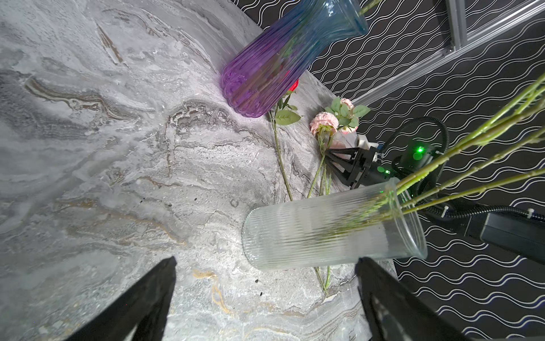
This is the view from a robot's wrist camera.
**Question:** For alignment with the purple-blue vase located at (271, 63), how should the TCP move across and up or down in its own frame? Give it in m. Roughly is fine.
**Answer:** right by 0.01 m, up by 0.08 m

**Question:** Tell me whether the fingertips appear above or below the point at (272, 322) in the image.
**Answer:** above

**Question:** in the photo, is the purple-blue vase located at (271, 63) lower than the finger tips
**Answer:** no

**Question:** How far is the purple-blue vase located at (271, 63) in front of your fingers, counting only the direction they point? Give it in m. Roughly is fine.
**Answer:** 0.25 m

